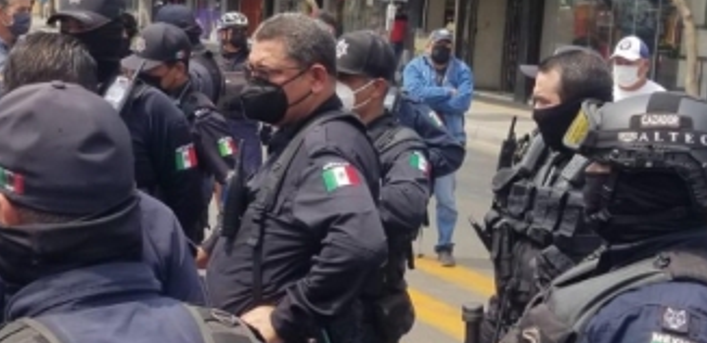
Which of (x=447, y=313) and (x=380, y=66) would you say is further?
(x=447, y=313)

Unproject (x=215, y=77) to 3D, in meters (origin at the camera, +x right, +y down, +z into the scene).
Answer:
(-0.92, -0.63, 8.84)

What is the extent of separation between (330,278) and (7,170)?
6.46 ft

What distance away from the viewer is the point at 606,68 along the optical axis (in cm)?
560

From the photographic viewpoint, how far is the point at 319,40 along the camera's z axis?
4.47 metres

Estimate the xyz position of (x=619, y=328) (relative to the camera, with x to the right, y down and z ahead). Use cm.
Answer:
(55, 33, 283)

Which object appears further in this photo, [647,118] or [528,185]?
[528,185]

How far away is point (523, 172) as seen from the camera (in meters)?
5.34

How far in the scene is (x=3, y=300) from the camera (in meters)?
2.88

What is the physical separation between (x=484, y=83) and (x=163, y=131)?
77.9 ft

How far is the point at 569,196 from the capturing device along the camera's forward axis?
16.3 feet

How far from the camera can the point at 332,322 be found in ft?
13.6

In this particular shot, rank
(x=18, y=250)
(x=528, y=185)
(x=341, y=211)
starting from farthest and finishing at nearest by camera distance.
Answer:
(x=528, y=185), (x=341, y=211), (x=18, y=250)

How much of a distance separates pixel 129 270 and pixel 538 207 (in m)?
3.14

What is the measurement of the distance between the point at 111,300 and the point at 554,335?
1.27 metres

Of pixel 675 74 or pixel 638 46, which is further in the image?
pixel 675 74

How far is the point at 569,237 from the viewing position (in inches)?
195

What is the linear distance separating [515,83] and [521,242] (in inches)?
875

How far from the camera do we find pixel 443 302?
9.22 meters

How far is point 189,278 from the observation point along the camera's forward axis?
2.96 metres

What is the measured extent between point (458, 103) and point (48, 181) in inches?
356

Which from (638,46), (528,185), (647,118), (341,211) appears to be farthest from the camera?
(638,46)

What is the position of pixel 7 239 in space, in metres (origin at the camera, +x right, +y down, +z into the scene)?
(-0.56, 0.11, 2.12)
